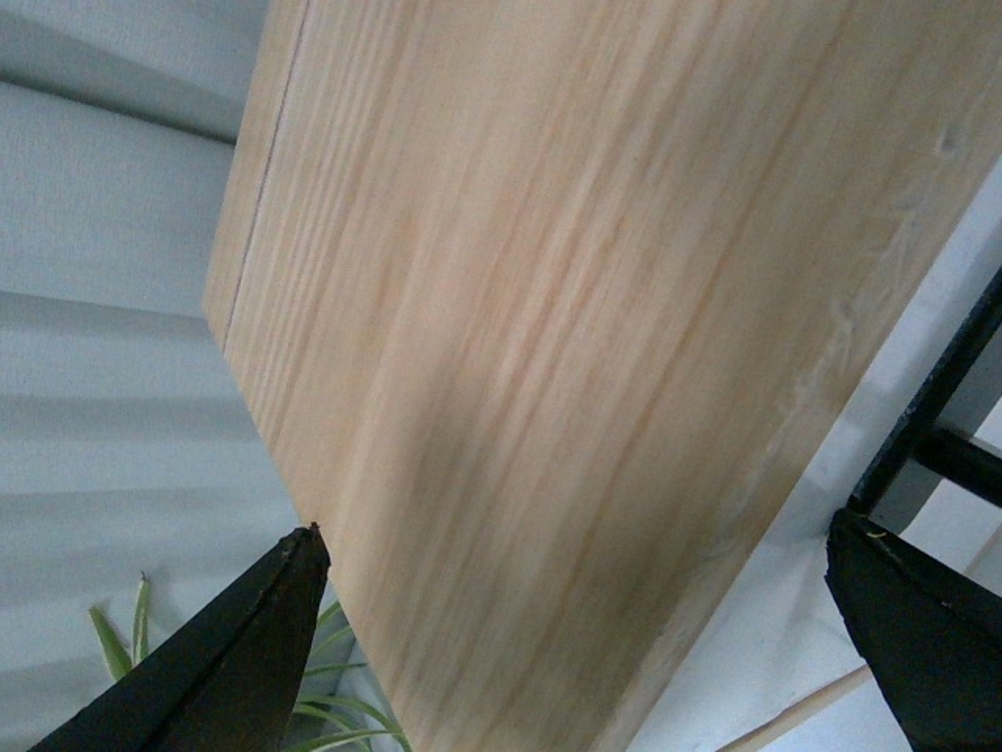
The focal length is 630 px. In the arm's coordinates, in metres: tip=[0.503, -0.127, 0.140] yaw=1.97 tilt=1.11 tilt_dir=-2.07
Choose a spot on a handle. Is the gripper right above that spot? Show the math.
Handle: at (940, 408)
Going straight down, the gripper lands at: (555, 516)
Gap right in the image ≈ 0.047 m
Gap up in the image ≈ 0.016 m
Image right, in the arm's axes = (cos(yaw), sin(yaw)) = (cos(1.97), sin(1.97)) = (-0.389, 0.921)
Image up, in the arm's axes = (-sin(yaw), cos(yaw)) = (-0.921, -0.389)
Move = gap right * image right + gap up * image up = 0.047 * (-0.389, 0.921) + 0.016 * (-0.921, -0.389) = (-0.033, 0.037) m
Goal = tip + move = (0.503, -0.127) + (-0.033, 0.037) = (0.470, -0.090) m
Distance to move = sqrt((-0.033)^2 + 0.037^2) = 0.050 m
Lined up (within 0.02 m)? 0.050 >= 0.02, so no
